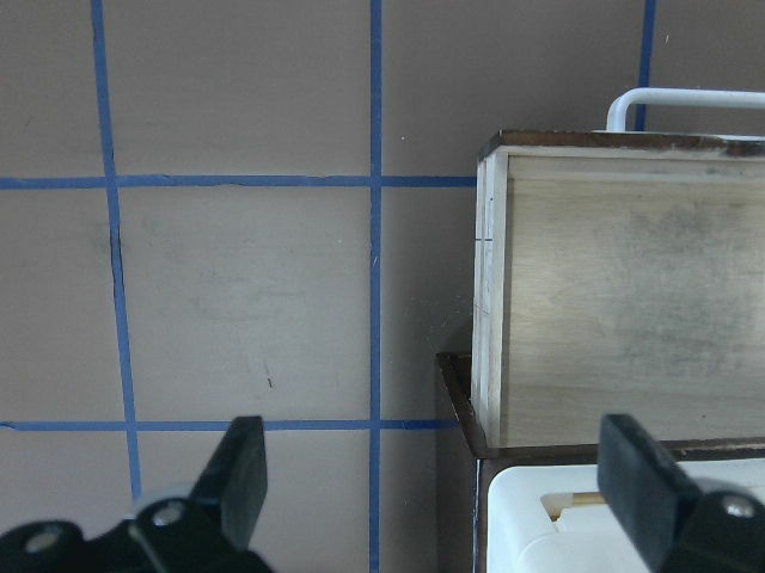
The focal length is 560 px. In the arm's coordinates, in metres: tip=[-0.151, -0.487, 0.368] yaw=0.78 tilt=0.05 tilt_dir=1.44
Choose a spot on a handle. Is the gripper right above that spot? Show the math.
Handle: at (665, 96)
Going straight down, the gripper lands at: (396, 258)
Error right in the picture ≈ 0.173 m
Error up in the picture ≈ 0.122 m
Picture right, in the arm's axes = (cos(yaw), sin(yaw)) = (cos(0.78), sin(0.78)) = (0.711, 0.703)
Picture up, in the arm's axes = (-sin(yaw), cos(yaw)) = (-0.703, 0.711)
Move = error right × picture right + error up × picture up = 0.173 × (0.711, 0.703) + 0.122 × (-0.703, 0.711) = (0.037, 0.208) m
New position = tip + move = (-0.151, -0.487) + (0.037, 0.208) = (-0.114, -0.279) m
Length of the move = √(0.037² + 0.208²) = 0.211 m
Lined up (within 0.02 m)? 0.211 ≥ 0.02, so no
